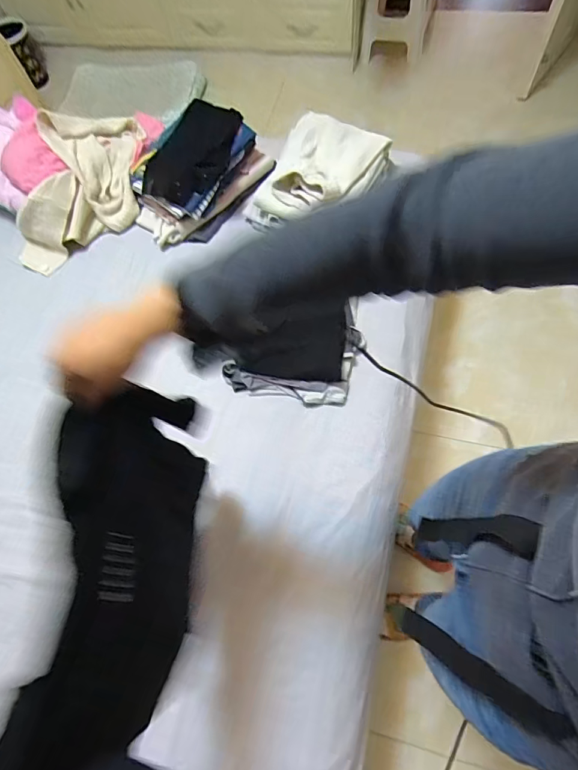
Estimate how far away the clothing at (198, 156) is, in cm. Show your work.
Edge pixels: (228, 108), (161, 201)
Real size ≈ 30.0 cm
Size in the image = √((228 − 161)² + (201 − 108)²) = 115 px
Focal length ≈ 430 px
Distance from the camera = focal length × real size ÷ size in the image = 430 × 30.0 ÷ 115 = 112.2 cm
